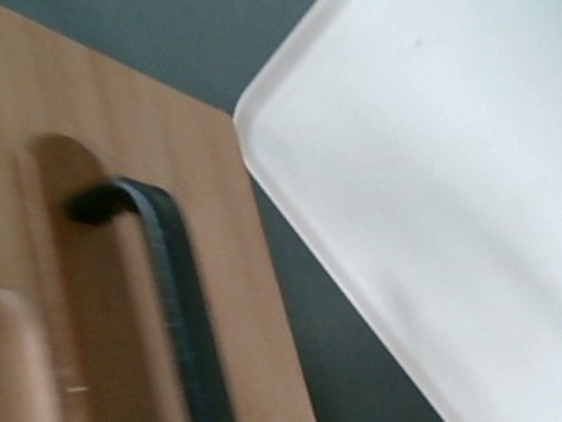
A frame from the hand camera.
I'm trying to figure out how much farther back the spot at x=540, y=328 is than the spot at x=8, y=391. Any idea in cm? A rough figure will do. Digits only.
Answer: 21
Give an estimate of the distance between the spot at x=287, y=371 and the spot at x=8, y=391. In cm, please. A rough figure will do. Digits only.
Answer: 11
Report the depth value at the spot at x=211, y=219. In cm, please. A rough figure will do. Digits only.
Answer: 28
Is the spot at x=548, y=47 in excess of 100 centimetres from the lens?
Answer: no
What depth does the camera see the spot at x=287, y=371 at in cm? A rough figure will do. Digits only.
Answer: 27
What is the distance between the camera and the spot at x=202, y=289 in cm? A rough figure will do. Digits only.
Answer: 21
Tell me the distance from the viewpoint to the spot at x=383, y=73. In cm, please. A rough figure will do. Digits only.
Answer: 48
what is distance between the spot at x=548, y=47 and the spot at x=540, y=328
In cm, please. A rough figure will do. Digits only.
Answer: 17
